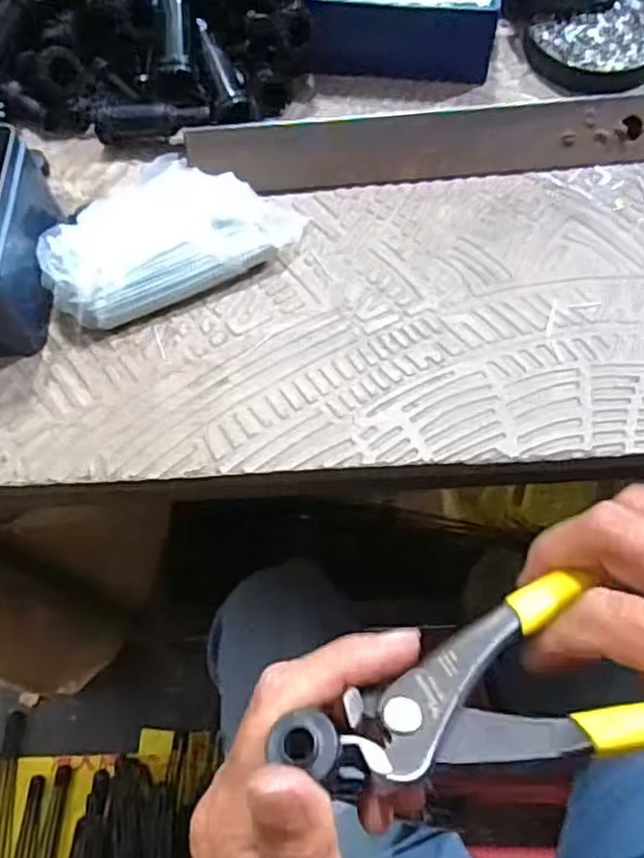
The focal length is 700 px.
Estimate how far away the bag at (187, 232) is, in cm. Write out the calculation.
Edge pixels: (56, 309), (283, 203)
Real span ≈ 12.9 cm
Span in the image = √((283 − 56)² + (309 − 203)²) = 251 px
Distance from the camera = focal length × real span ÷ span in the image = 700 × 12.9 ÷ 251 = 36.0 cm
